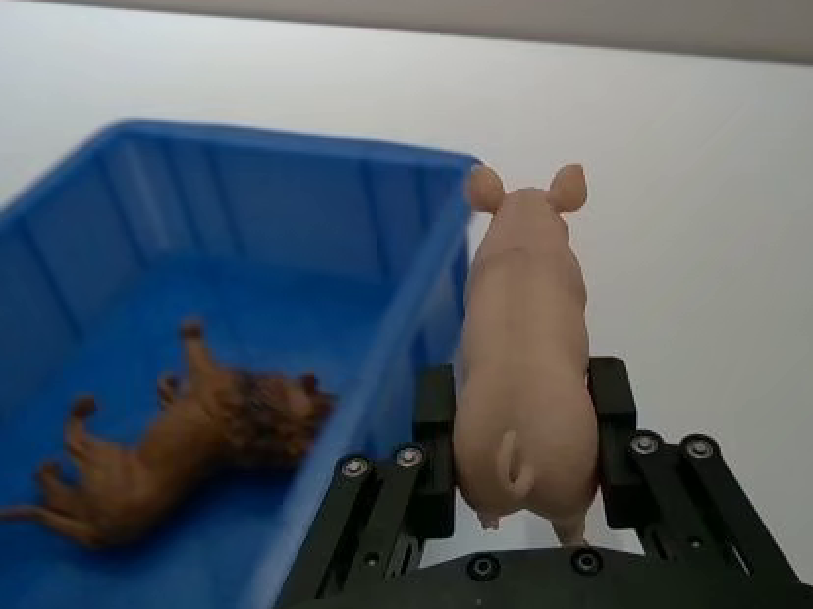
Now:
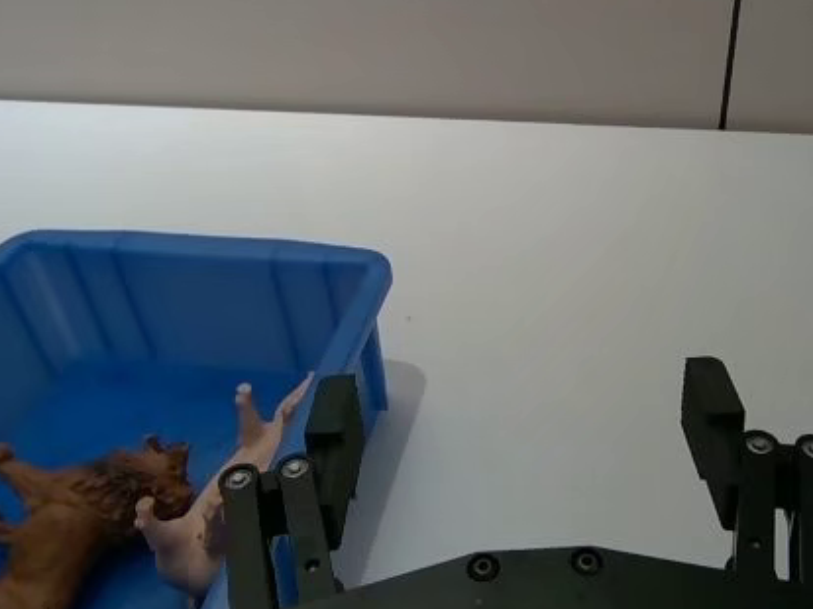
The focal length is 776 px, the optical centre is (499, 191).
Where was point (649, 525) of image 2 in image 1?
[744, 459]
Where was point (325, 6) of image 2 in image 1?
out of view
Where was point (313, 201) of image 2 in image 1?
[401, 116]
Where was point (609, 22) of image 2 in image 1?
out of view
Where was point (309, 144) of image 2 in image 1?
[399, 60]
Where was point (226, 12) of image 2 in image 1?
out of view
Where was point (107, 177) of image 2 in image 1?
[199, 84]
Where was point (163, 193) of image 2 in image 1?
[254, 101]
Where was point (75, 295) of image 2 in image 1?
[168, 188]
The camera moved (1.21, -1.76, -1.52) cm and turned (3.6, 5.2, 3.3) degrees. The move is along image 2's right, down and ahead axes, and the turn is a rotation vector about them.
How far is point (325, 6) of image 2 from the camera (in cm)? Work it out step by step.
In image 1: out of view, so can't triangulate
Depth by eye ≈ 55.1 cm
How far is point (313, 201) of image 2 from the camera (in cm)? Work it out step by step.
In image 1: (401, 116)
Lens distortion: small
Corrected for the turn = (401, 116) rotated by (-3.6, -5.2, -3.3) degrees = (326, 172)
Parallax in y = 172 − 201 = -29 px
Pixels from centre = 172 − 191 = -19 px
Depth = (focal length × move down − pixels from centre × move ahead) / parallax = (776 × (-1.76) − (-19) × (-1.52)) / (-29) = (-1365.76 − 28.88) / (-29) = -1394.64 / (-29) = 48.1 cm
